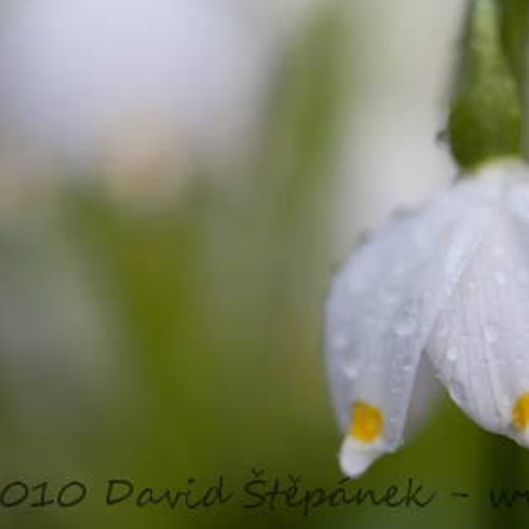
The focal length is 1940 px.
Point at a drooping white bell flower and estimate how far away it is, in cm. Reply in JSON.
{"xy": [507, 274], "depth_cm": 10.8}
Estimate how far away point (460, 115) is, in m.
0.12
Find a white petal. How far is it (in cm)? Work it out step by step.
Location: (389, 321)
Edges: (342, 467), (457, 186)
Size in pixels = sqrt((457 - 342)**2 + (467 - 186)**2) = 304 px
Physical size ~ 1.7 cm
Distance from the camera = focal length * physical size / size in pixels = 1940 * 1.7 / 304 = 10.8 cm
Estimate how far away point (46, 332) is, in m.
0.15
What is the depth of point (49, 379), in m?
0.15
